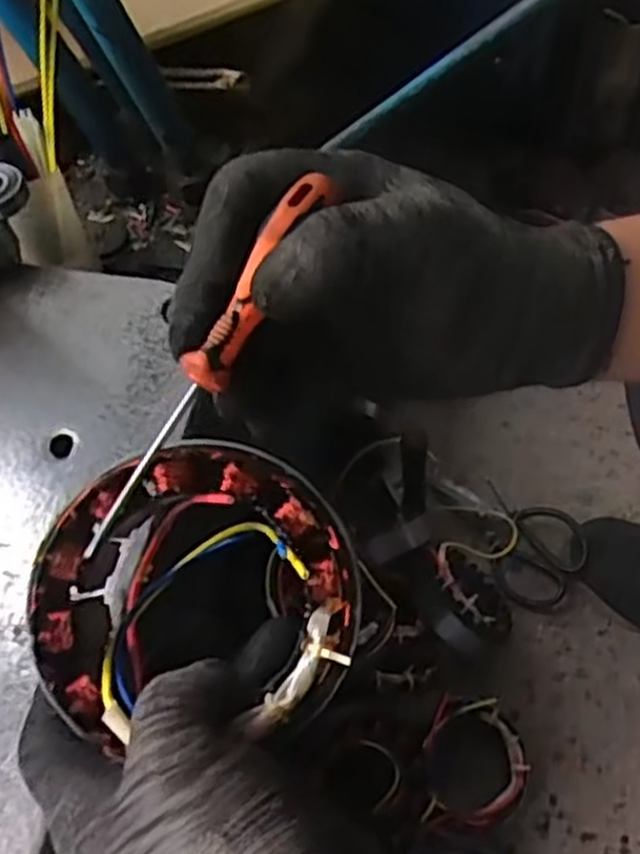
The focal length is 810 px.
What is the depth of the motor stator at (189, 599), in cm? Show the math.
Edge pixels: (28, 601), (364, 601)
Physical span across the line of sight ≈ 12.8 cm
Apparent span = 364 - 28 = 336 px
Depth = focal length * physical span / apparent span = 810 * 12.8 / 336 = 30.9 cm
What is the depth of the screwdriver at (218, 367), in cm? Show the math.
Edge pixels: (322, 174), (92, 557)
Physical span across the line of sight ≈ 15.0 cm
Apparent span = sqrt((322 - 92)^2 + (557 - 174)^2) = 447 px
Depth = focal length * physical span / apparent span = 810 * 15.0 / 447 = 27.2 cm
